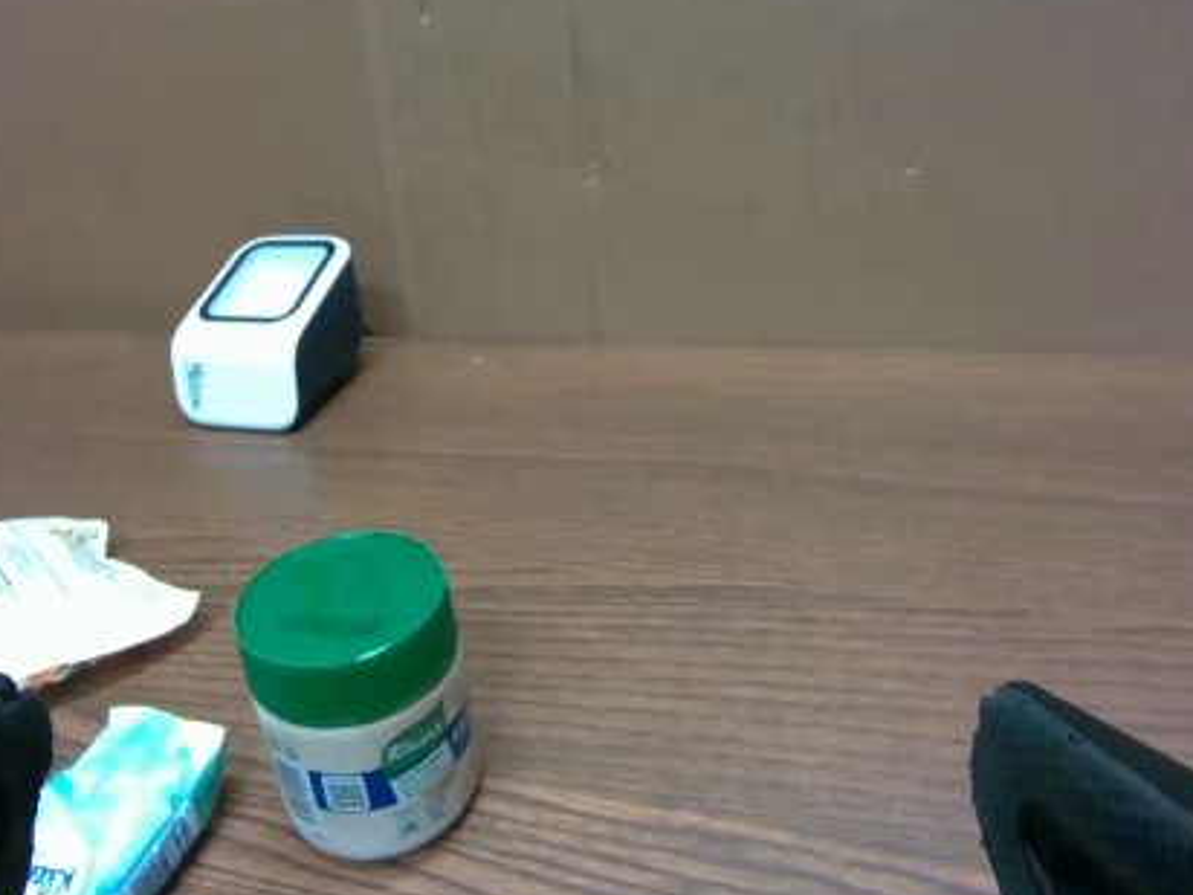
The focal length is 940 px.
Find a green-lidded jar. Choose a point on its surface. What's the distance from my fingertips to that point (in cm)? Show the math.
Where the fingertips would meet: pixel (525, 729), depth ≈ 9.5 cm
Green-lidded jar: pixel (346, 621), depth ≈ 27.6 cm
Ahead = object depth - fingertip depth = 27.6 - 9.5 = 18.1 cm
Right of the fingertips ≈ -5.3 cm
Down from the fingertips ≈ 3.5 cm
Distance = √(ahead² + right² + down²) = √(18.1² + (-5.3)² + 3.5²) = 19.2 cm
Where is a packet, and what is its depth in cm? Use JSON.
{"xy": [125, 806], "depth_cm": 29.2}
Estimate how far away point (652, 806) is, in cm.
30.3
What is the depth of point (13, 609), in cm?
36.9
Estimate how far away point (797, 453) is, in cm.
49.5
